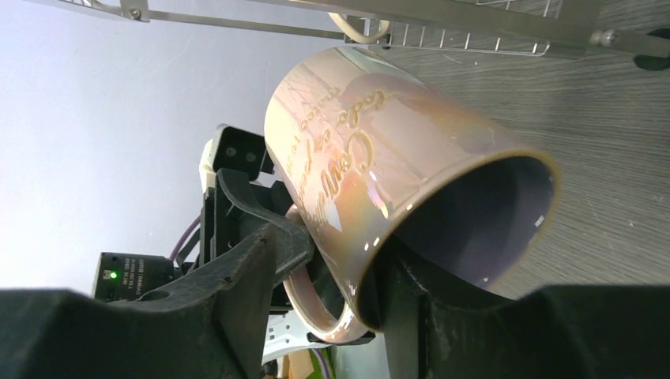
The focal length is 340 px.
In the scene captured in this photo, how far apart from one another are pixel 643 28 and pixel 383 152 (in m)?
0.23

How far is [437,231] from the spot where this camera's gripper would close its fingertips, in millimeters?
62

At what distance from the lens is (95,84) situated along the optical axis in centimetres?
57.1

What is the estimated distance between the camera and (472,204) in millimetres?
164

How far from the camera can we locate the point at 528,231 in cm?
14.4

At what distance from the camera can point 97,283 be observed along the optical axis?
0.25 metres

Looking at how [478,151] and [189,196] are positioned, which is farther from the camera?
[189,196]

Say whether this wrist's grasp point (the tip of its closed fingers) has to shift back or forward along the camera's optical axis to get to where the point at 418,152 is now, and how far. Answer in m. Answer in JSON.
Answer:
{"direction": "back", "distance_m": 0.044}

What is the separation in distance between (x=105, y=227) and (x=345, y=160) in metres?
0.68

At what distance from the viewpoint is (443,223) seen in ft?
0.57

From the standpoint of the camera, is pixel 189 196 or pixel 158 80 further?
pixel 189 196

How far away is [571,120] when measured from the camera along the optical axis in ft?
0.86

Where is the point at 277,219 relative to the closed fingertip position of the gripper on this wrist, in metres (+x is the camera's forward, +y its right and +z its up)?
(0.042, -0.027, 0.003)

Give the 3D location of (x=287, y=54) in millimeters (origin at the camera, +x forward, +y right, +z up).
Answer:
(654, -84, 268)

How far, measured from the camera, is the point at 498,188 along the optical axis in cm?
15.1

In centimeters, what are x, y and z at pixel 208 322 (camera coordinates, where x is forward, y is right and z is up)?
(6.6, -2.4, -2.5)

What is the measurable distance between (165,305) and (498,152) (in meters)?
0.10

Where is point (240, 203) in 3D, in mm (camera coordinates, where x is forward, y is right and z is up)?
(219, -58, -6)

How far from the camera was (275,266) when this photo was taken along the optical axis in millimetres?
145

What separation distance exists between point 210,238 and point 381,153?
168 mm

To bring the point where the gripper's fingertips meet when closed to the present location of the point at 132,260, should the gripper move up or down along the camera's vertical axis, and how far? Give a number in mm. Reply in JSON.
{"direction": "down", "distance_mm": 35}

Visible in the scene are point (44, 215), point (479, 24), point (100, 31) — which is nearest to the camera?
point (479, 24)

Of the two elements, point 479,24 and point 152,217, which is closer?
point 479,24

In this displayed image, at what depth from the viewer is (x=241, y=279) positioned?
0.09m

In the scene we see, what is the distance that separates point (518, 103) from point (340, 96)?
242 millimetres

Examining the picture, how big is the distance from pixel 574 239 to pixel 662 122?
0.10 meters

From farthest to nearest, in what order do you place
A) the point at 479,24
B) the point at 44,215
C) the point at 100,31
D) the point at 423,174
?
the point at 44,215, the point at 100,31, the point at 479,24, the point at 423,174
